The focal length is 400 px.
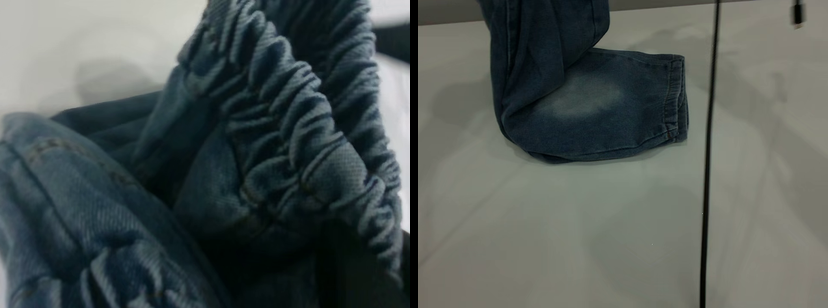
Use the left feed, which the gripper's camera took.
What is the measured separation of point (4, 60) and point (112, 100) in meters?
0.085

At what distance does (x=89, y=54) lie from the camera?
335 millimetres

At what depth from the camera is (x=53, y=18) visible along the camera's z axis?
325mm

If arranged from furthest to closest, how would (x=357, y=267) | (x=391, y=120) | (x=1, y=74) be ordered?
(x=391, y=120) → (x=1, y=74) → (x=357, y=267)

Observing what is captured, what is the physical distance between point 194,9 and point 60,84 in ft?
0.465

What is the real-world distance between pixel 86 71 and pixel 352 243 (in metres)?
0.280

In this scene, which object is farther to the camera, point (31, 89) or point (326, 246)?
point (31, 89)

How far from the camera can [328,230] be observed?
0.387 feet

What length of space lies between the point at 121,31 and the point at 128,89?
4.9 cm

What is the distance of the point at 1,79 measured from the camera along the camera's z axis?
0.308 metres

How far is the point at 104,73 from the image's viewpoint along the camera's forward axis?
33.9 cm

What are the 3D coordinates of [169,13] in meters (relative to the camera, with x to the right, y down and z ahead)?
(-0.032, -0.127, 0.365)

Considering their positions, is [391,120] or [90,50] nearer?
[90,50]

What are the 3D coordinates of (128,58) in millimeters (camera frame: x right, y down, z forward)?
(-66, -83, 348)

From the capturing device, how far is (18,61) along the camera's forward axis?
1.027 ft

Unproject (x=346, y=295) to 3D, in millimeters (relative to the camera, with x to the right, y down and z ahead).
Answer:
(29, 30, 83)

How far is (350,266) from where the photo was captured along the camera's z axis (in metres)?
0.096

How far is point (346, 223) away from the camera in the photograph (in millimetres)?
119

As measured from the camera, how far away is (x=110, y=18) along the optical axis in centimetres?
34.3

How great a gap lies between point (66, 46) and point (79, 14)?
0.097 ft

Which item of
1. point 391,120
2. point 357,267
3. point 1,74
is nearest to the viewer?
point 357,267

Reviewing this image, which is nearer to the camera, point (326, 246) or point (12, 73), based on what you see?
point (326, 246)

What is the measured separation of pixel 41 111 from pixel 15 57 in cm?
4.4
